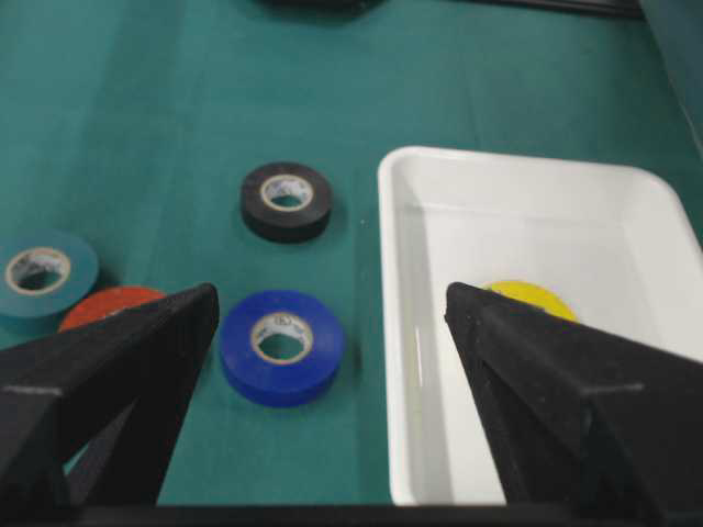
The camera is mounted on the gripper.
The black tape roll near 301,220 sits nineteen inches from the camera.
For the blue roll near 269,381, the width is three inches.
